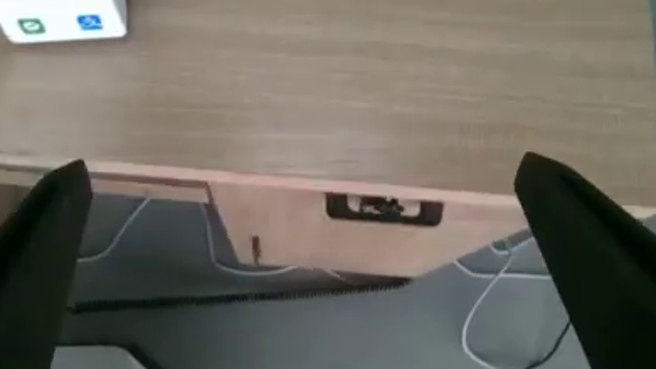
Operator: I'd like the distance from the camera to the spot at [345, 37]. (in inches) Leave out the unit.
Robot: 17.7
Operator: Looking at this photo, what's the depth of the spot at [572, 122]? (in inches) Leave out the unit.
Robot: 17.7
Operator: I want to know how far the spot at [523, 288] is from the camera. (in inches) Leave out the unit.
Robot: 45.1
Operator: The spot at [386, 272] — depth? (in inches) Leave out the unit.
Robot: 37.8
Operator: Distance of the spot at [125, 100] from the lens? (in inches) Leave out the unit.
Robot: 16.2
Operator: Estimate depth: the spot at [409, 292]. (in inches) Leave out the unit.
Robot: 43.9
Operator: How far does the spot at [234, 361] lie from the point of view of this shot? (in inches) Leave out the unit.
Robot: 40.7
